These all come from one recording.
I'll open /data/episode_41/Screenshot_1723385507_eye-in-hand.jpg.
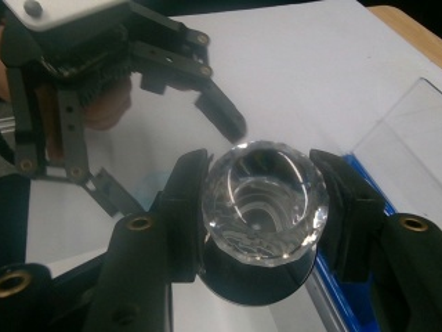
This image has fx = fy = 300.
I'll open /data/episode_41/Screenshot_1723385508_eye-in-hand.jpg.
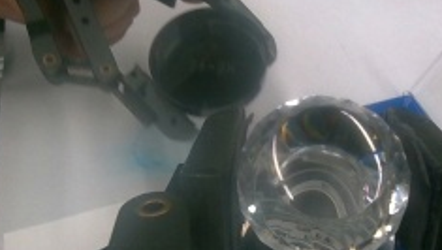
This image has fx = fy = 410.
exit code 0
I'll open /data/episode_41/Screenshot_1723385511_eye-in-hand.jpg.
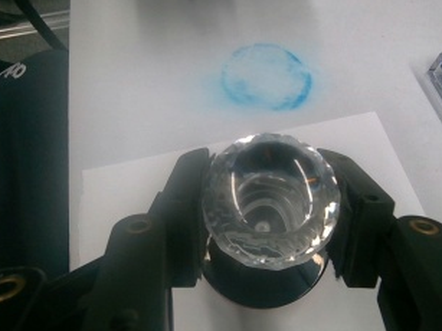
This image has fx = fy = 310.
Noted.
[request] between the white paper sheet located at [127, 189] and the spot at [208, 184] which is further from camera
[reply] The white paper sheet located at [127, 189], by depth.
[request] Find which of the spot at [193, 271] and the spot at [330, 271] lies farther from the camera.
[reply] Looks like the spot at [330, 271].
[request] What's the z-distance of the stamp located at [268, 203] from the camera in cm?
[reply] It's 8.7 centimeters away.
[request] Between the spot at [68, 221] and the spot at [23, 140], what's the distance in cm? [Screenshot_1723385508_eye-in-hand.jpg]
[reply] Roughly 7.3 centimeters.
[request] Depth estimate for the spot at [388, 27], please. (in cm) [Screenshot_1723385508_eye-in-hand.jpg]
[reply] 35.3 centimeters.
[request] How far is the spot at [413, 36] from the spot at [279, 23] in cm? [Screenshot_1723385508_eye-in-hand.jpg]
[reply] roughly 12.0 centimeters
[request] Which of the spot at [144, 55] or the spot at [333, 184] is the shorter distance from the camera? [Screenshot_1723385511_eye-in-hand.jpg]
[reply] the spot at [333, 184]
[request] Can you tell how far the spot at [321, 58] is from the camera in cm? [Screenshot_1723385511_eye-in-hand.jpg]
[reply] I'd estimate 17.2 centimeters.
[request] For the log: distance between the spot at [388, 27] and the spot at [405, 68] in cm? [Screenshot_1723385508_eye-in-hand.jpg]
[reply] That's roughly 5.4 centimeters.
